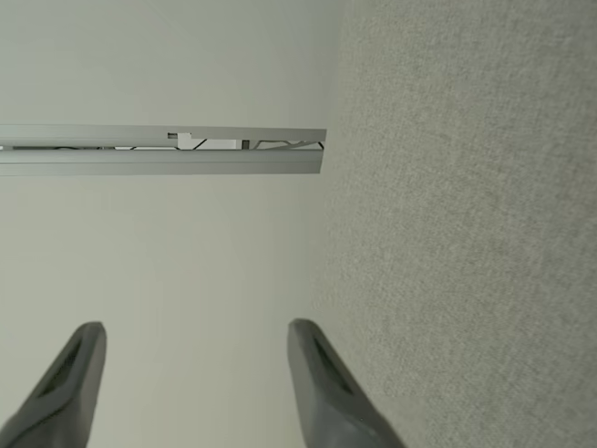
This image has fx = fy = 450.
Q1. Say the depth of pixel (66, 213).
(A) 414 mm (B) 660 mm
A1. B

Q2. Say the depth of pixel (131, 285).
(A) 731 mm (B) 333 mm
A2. A

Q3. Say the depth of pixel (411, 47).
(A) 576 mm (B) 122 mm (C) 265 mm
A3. C

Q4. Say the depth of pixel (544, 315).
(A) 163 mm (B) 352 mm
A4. A

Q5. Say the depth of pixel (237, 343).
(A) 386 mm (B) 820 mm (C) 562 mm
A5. B

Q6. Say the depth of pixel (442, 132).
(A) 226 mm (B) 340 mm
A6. A

